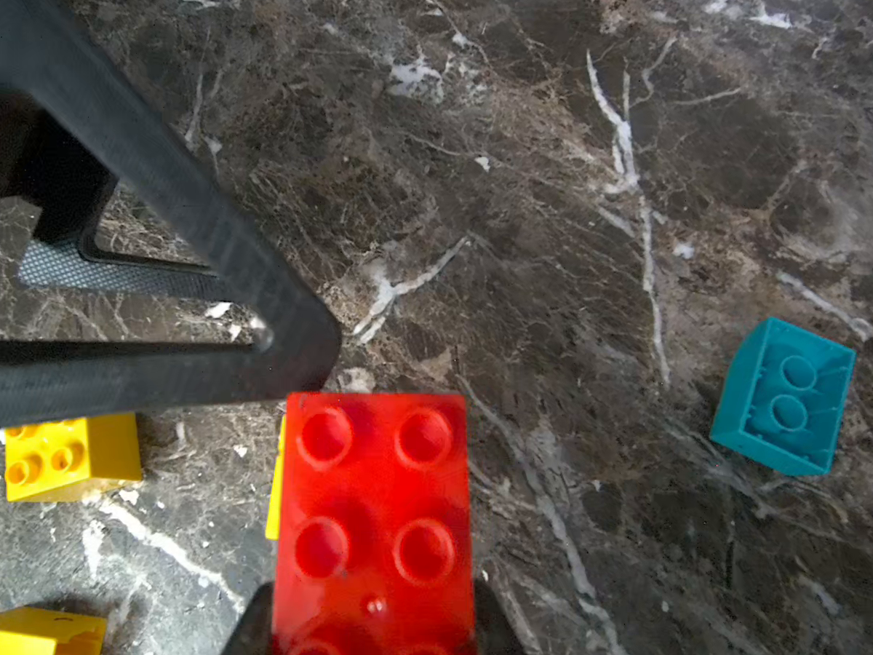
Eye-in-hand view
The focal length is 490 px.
Depth to the red lego brick seen at x=373, y=580, please. Report lengths in cm. Return JSON.
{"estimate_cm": 7.5}
camera to the blue brick seen at x=780, y=410 distance pls
Report lengths in cm. Return JSON.
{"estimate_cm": 18.7}
Measure the blue brick seen at x=780, y=410 for me, longest side. Report lengths in cm. Return JSON.
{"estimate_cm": 5.2}
